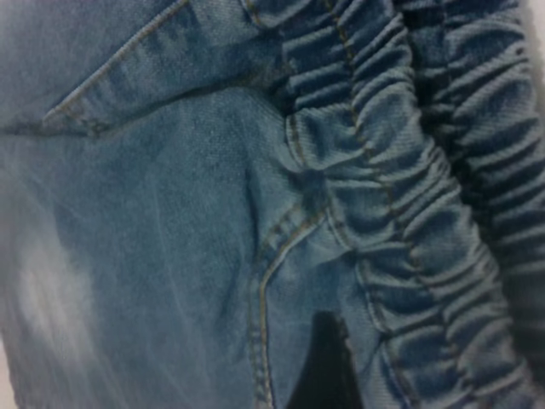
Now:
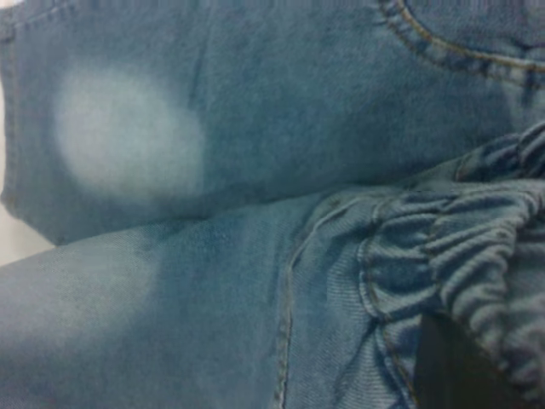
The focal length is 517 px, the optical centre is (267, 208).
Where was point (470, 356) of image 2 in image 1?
on the gripper
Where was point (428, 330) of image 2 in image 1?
on the gripper
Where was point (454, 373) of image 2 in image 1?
on the gripper
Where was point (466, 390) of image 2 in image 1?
on the gripper
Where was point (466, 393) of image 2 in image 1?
on the gripper
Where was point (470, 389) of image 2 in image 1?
on the gripper
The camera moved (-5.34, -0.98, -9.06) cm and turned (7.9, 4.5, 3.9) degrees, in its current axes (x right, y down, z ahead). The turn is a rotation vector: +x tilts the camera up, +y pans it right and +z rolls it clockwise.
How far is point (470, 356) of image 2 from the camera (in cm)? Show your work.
Same point in image 1: it moves with the camera, so can't triangulate
Depth ≈ 10.1 cm
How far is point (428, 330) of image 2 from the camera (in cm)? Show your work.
Same point in image 1: it moves with the camera, so can't triangulate
Depth ≈ 11.6 cm
